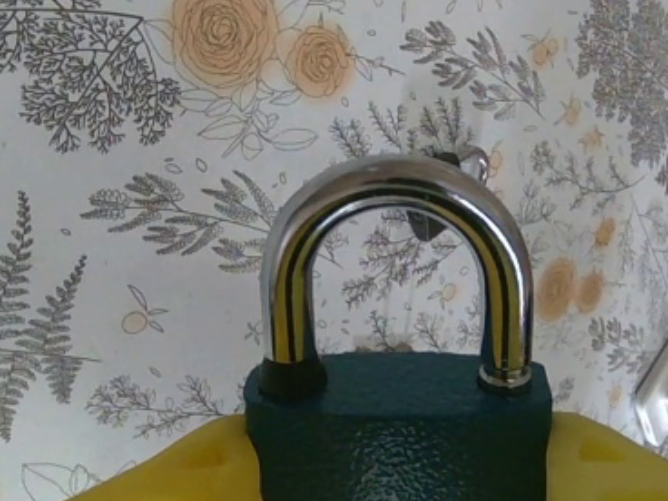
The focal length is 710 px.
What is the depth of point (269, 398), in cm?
8.3
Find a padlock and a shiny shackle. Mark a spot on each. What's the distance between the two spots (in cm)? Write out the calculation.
Padlock: at (403, 481), depth ~ 8.1 cm
Shiny shackle: at (420, 184), depth ~ 7.6 cm
Offset in the image plane ~ 3.4 cm
Depth offset = 8.1 - 7.6 = 0.5 cm
Distance = sqrt(offset in the image plane**2 + depth offset**2) = sqrt(3.4**2 + 0.5**2) = 3.4 cm
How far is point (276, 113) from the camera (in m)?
0.262
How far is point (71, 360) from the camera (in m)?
0.227
